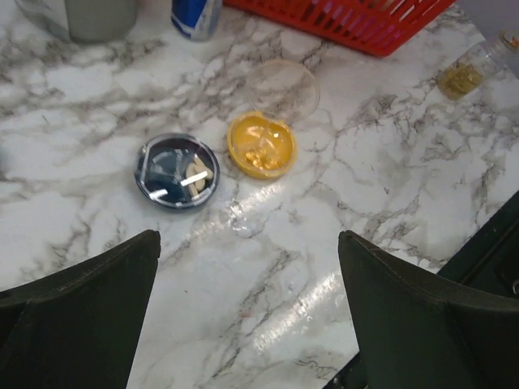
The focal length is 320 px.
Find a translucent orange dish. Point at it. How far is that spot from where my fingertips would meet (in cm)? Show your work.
Where the fingertips would meet: pixel (248, 238), depth: about 14.9 cm
Translucent orange dish: pixel (261, 146), depth: about 33.2 cm
Ahead = object depth - fingertip depth = 33.2 - 14.9 = 18.3 cm
Right of the fingertips: about 0.6 cm
Down from the fingertips: about -7.3 cm
Distance = sqrt(ahead^2 + right^2 + down^2) = sqrt(18.3^2 + 0.6^2 + (-7.3)^2) = 19.7 cm
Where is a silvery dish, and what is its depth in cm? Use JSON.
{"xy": [97, 20], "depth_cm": 29.6}
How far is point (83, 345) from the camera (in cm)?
8.6
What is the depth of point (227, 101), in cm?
34.7
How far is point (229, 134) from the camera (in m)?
0.316
